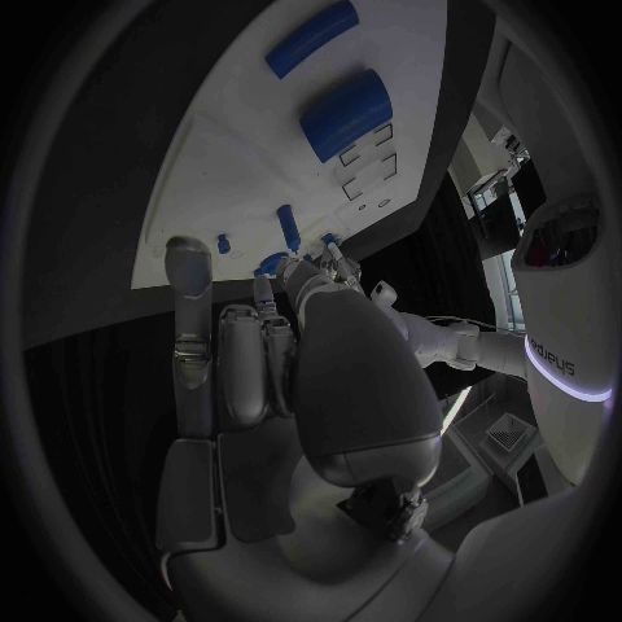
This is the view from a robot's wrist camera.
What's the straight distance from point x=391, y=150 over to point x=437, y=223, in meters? 1.45m
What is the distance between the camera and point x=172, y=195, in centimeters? 9cm
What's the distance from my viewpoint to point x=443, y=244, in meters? 1.12m
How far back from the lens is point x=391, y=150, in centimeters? 14cm
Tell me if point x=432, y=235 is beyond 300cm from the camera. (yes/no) No
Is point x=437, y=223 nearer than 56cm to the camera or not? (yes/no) No
